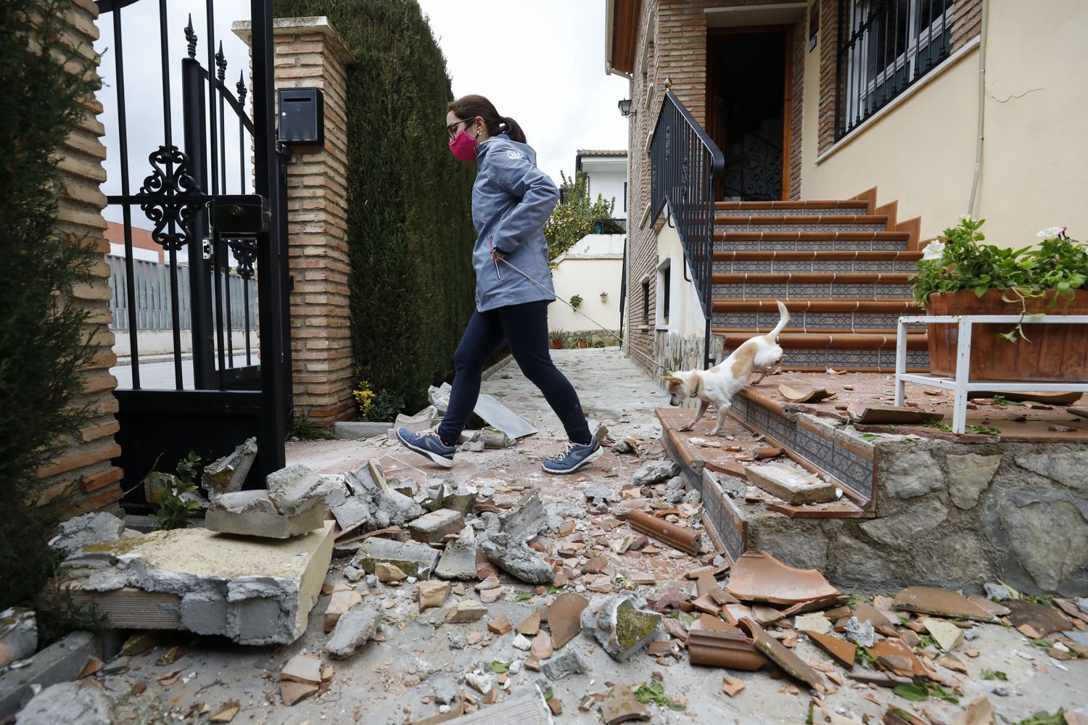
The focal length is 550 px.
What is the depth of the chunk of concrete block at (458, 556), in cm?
186.2
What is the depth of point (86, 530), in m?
1.678
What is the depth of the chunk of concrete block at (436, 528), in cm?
204.6
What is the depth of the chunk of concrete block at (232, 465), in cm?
230.3
